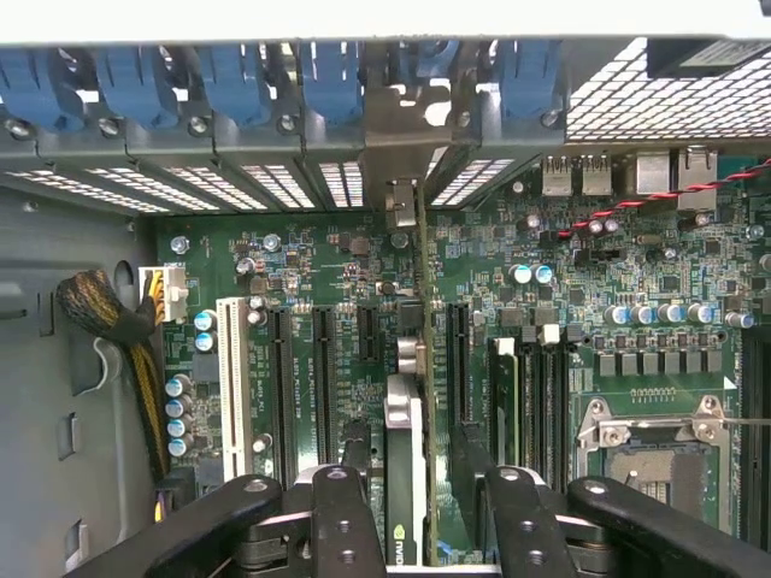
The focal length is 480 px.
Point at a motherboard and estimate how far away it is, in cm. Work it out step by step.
Position in the image: (587, 343)
Endpoints: (167, 389), (741, 347)
Apparent span = sqrt((741 - 167)^2 + (389 - 347)^2) = 576 px
Actual span: about 27.2 cm
Distance from the camera = focal length * actual span / apparent span = 480 * 27.2 / 576 = 22.7 cm
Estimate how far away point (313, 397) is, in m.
0.221
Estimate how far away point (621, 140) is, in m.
0.185
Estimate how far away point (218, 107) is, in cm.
9.9
